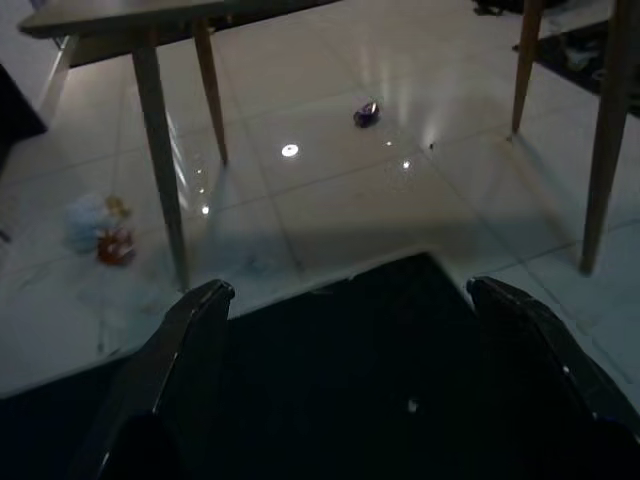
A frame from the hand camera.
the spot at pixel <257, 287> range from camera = 41.4 inches
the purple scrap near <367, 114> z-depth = 58.7 inches
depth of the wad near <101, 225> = 48.1 inches
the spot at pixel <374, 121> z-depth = 59.3 inches
